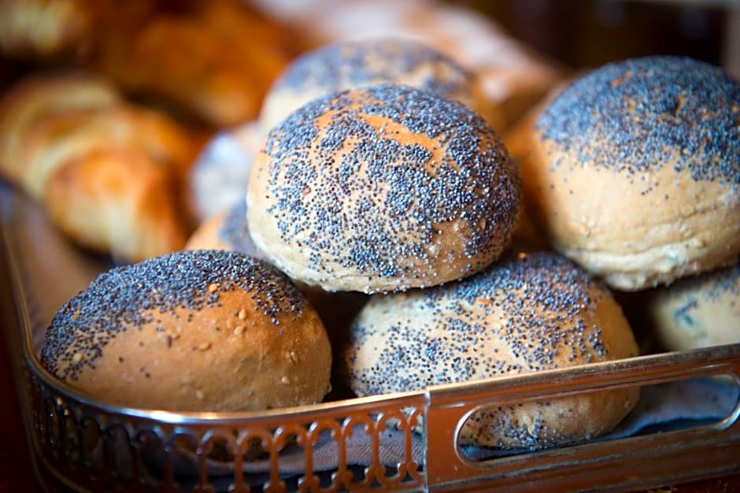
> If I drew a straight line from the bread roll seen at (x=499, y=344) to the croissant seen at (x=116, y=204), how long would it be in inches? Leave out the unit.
8.4
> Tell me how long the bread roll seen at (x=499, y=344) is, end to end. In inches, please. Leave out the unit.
3.4
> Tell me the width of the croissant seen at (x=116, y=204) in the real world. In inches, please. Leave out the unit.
2.5
